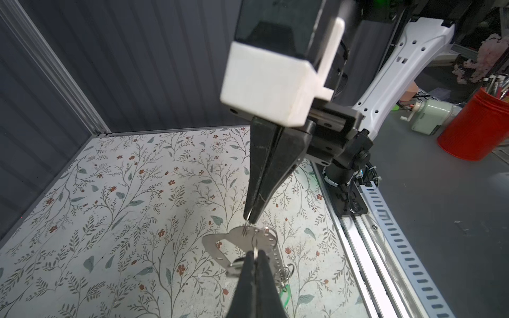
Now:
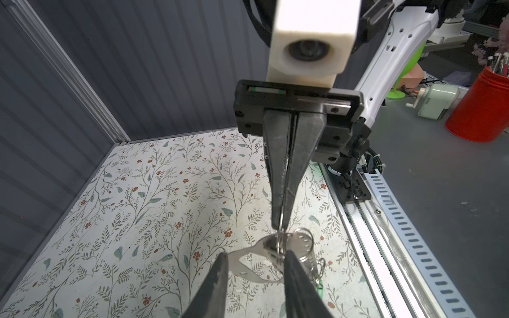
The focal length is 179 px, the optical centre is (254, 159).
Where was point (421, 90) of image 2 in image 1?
[417, 104]
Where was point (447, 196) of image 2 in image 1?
[441, 213]
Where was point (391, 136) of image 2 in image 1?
[386, 148]
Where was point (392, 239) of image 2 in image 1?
[389, 257]
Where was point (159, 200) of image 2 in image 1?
[141, 203]
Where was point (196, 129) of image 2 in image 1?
[185, 125]
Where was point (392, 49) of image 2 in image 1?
[403, 61]
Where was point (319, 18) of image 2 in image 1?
moved
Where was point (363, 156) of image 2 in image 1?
[361, 168]
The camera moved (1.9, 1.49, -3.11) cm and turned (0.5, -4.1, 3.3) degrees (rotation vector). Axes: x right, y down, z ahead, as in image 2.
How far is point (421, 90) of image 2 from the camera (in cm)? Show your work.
In image 1: (417, 104)
Lens distortion: small
Without the rotation = (417, 104) rotated by (-0.5, 4.1, -3.3) degrees = (438, 92)
Disparity in x = 438 - 421 = 17 px
Pixels from centre = 438 - 254 = 184 px
Depth = (focal length * move right - pixels from centre * move ahead) / disparity = (179 * 1.9 - 184 * (-3.11)) / 17 = (340.1 - (-572.24)) / 17 = 912.34 / 17 = 53.7 cm
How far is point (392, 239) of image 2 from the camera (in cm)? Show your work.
In image 1: (389, 257)
Lens distortion: small, but non-square pixels can throw off triangulation
Depth by eye ~ 34.9 cm
